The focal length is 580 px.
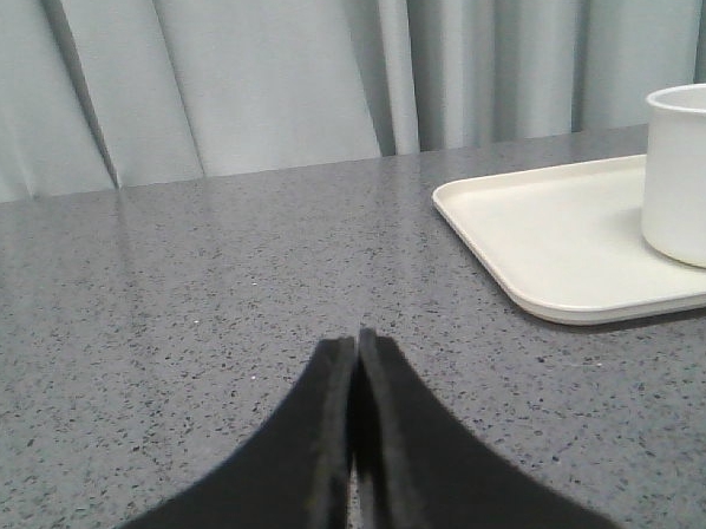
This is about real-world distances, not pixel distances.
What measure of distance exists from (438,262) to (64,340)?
0.714ft

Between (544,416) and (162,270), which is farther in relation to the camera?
(162,270)

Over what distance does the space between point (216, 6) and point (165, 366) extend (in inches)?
14.42

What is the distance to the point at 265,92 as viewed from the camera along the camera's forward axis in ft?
1.830

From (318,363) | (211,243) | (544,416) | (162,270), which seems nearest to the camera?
(318,363)

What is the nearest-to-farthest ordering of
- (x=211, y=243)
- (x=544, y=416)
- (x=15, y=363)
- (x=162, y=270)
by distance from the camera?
(x=544, y=416)
(x=15, y=363)
(x=162, y=270)
(x=211, y=243)

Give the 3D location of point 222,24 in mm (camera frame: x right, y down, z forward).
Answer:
(-119, -218, 526)

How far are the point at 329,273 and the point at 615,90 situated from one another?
16.84 inches

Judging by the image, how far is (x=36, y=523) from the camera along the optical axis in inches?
8.08

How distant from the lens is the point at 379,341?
0.110 meters

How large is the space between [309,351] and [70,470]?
110 mm

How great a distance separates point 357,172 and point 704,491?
41.7cm

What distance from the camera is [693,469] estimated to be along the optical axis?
20.0cm

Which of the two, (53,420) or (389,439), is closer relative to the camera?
(389,439)

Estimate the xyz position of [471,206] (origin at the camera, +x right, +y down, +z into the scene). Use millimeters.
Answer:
(91, -45, 443)

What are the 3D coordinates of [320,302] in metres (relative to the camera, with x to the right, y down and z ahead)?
(-0.018, 0.022, 0.329)

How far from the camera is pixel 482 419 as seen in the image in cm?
23.1

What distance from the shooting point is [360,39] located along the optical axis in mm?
559

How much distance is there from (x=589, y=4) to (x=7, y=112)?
1.857 ft

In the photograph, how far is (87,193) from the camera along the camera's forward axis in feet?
1.885

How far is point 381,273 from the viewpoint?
0.357 meters

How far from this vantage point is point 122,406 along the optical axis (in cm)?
26.1

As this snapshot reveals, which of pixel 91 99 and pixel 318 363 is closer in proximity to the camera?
pixel 318 363
